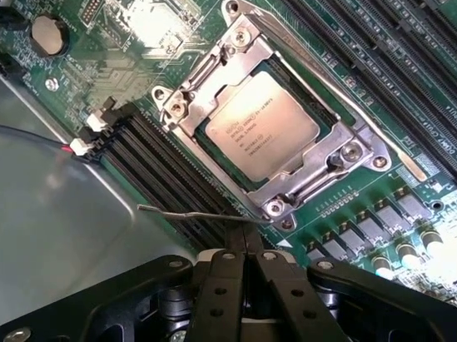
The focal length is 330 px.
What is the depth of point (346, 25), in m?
0.130
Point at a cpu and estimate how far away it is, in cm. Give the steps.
Position in the image: (262, 135)
Edges: (230, 160), (293, 97)
Size in the image = √((293 - 230)² + (160 - 97)²) = 89 px
True size ≈ 4.3 cm
Depth = focal length · true size / size in the image = 330 · 4.3 / 89 = 15.9 cm
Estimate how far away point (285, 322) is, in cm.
7.6
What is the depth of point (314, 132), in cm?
14.5
